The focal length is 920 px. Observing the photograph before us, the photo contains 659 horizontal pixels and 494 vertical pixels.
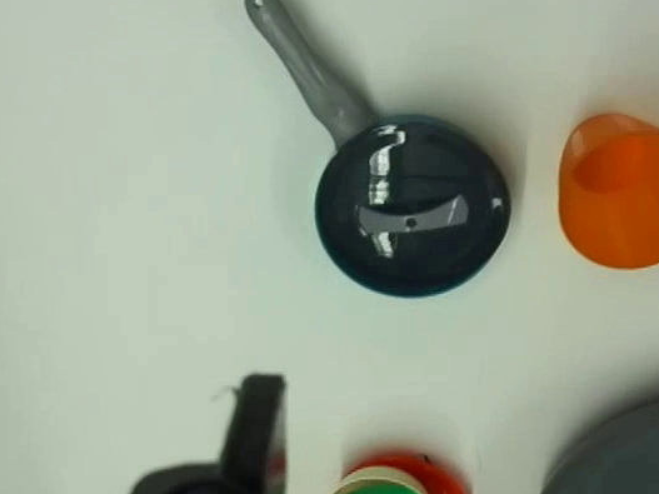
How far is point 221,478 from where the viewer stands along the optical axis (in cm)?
12.1

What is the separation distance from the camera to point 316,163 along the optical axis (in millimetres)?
575

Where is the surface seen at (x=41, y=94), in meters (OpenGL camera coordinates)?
(-0.176, 0.093, -0.572)

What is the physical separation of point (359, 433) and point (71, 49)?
326 mm

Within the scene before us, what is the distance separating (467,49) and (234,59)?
0.14 m

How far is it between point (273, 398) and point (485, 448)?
53.3cm

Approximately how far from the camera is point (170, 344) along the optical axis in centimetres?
64.4

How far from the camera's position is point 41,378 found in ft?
2.19

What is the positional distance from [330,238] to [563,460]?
25.1 cm

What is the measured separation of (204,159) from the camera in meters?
0.58

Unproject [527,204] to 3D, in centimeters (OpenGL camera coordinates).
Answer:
(12.4, 2.6, -57.4)

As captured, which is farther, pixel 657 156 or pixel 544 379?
pixel 544 379

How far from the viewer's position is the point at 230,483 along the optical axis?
0.392 ft

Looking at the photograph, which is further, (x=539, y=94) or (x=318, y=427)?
(x=318, y=427)

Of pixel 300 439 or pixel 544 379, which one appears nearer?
pixel 544 379

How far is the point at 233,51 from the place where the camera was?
1.801ft

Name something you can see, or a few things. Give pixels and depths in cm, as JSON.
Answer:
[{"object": "white table", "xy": [111, 210], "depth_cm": 60.2}]

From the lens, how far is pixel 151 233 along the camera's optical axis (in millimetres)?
606
